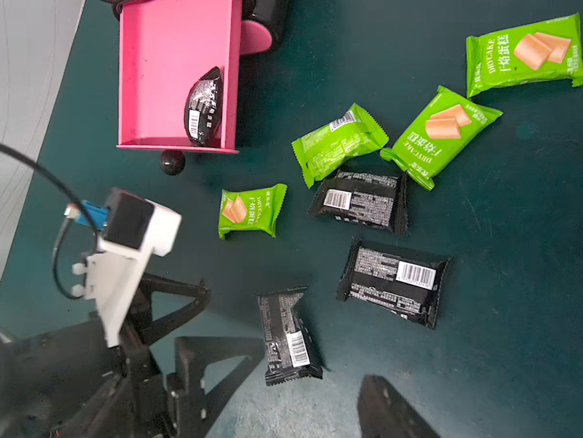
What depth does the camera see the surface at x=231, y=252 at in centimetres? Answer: approximately 37.1 centimetres
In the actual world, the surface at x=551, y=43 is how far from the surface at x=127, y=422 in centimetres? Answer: approximately 37.1 centimetres
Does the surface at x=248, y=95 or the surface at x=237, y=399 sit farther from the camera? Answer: the surface at x=248, y=95
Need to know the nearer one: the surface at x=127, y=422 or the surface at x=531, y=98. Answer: the surface at x=127, y=422
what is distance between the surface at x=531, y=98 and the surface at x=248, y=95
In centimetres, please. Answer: approximately 27.8 centimetres
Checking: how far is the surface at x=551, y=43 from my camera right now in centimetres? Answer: approximately 29.5 centimetres
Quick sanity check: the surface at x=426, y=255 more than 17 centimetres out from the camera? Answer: yes
